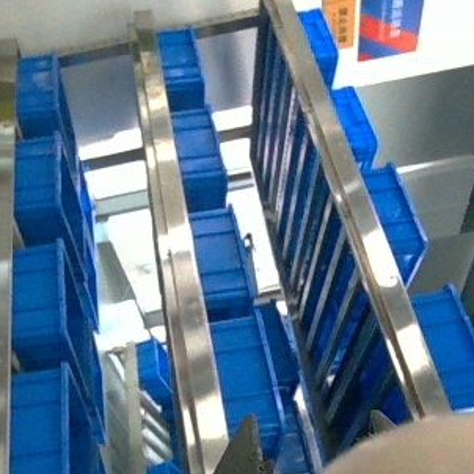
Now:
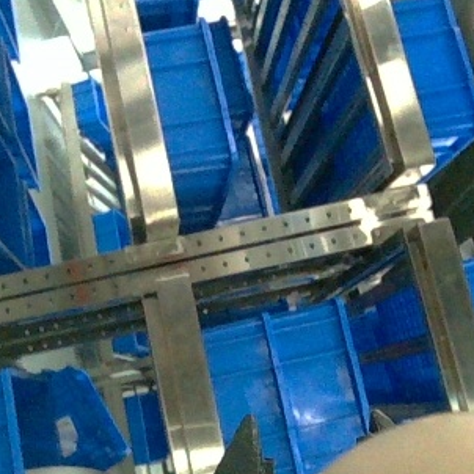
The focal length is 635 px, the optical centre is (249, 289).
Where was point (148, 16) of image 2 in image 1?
[213, 309]
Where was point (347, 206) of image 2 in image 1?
hidden
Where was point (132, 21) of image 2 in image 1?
[201, 314]
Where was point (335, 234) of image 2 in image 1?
out of view
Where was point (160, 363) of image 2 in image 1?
out of view
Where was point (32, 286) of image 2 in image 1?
out of view
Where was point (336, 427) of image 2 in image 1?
out of view
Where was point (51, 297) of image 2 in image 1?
out of view
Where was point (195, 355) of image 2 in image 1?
out of view
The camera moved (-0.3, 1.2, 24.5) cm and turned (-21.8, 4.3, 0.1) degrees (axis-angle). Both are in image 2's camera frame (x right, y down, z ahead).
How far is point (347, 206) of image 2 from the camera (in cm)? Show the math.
Same point in image 1: hidden, so can't triangulate
Estimated depth ≈ 145.1 cm
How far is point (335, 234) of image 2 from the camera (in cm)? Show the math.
Same point in image 1: out of view, so can't triangulate
Estimated depth ≈ 144.2 cm
